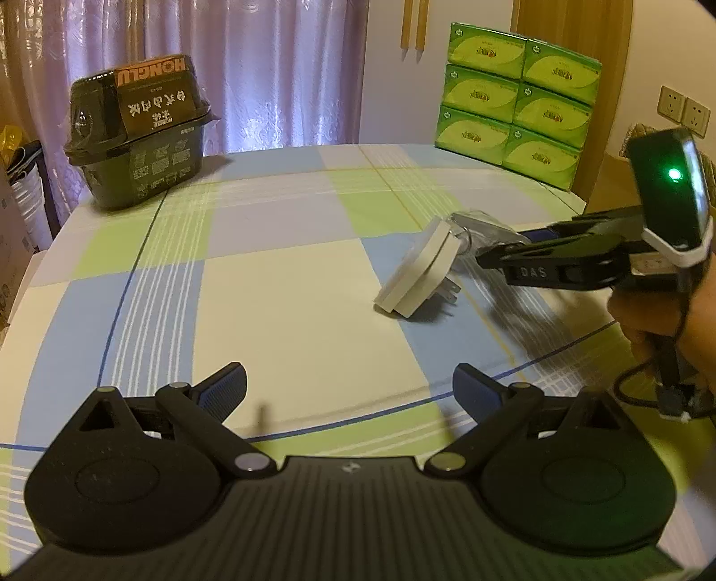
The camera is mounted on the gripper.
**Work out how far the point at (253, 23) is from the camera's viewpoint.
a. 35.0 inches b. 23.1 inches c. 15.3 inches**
a.

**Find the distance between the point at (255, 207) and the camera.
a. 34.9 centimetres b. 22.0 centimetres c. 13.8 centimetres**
a.

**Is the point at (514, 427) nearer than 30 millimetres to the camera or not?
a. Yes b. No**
b.

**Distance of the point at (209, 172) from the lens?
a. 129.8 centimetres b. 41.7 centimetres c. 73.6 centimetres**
b.

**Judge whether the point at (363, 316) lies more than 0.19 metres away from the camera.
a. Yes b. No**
a.

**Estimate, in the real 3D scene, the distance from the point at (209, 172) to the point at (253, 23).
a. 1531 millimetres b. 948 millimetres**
b.

